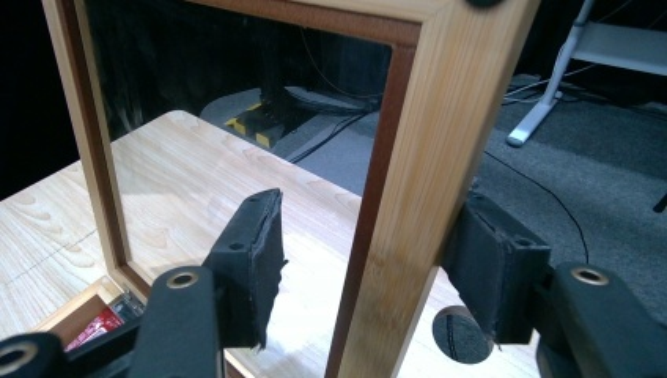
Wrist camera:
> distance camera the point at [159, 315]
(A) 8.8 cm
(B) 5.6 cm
(B)
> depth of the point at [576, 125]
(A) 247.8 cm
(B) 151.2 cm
(B)
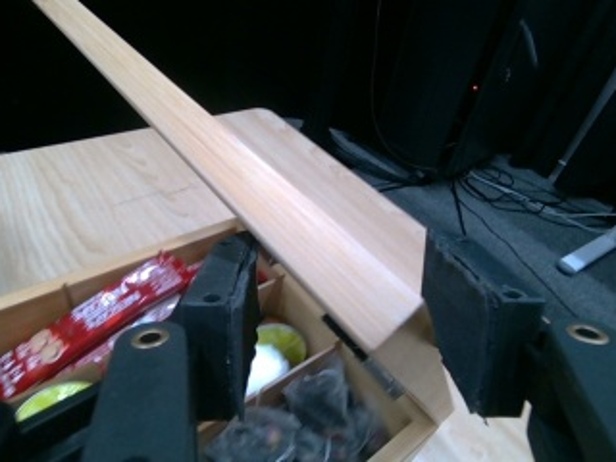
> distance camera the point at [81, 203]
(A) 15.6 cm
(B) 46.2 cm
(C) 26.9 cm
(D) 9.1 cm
(B)
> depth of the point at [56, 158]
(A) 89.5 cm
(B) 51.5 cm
(B)
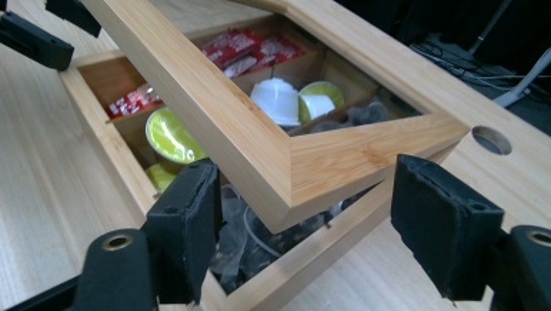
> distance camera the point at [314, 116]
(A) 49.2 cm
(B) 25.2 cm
(B)
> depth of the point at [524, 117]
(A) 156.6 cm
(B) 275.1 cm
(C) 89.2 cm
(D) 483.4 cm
(A)
